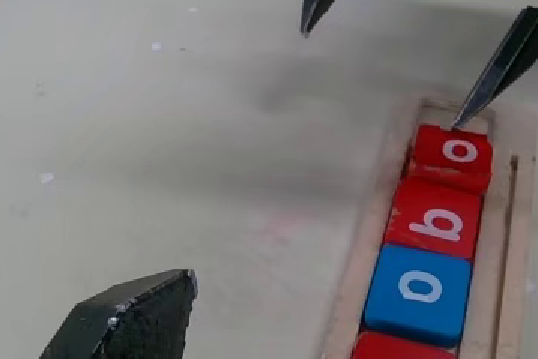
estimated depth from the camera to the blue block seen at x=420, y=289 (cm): 18.2
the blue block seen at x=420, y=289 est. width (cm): 2.9
